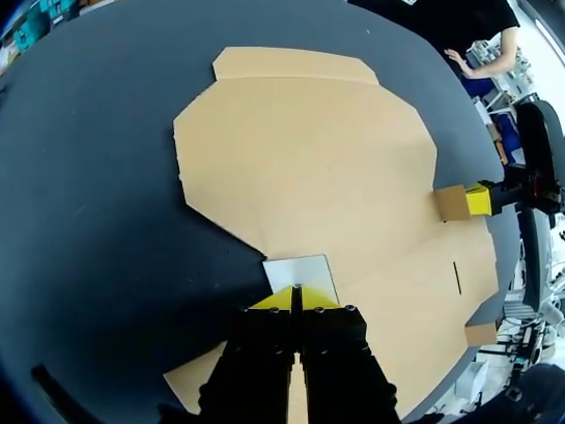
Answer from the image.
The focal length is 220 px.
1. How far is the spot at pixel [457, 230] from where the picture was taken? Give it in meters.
Maybe 0.194 m.
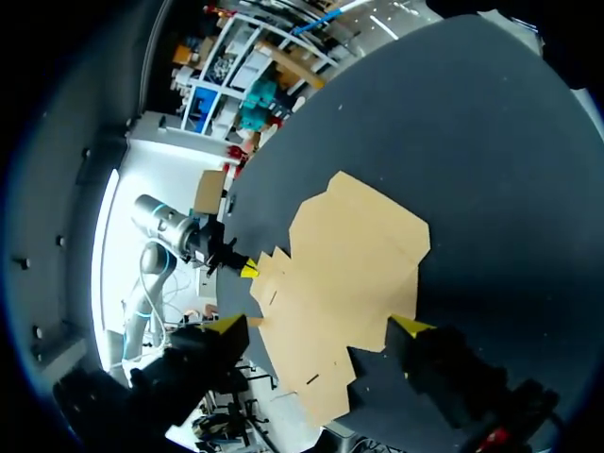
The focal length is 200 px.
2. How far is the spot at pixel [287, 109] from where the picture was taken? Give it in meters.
Maybe 2.103 m.
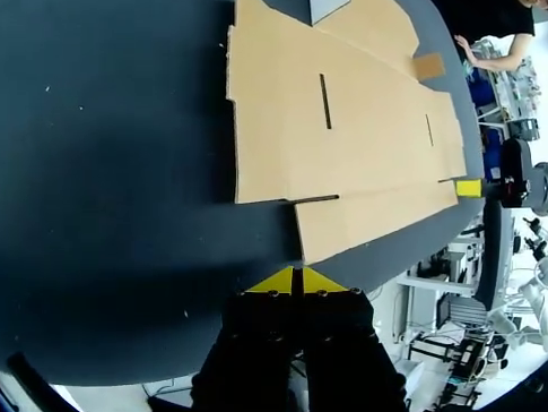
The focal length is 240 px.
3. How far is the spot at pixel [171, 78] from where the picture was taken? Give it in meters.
Maybe 0.104 m.
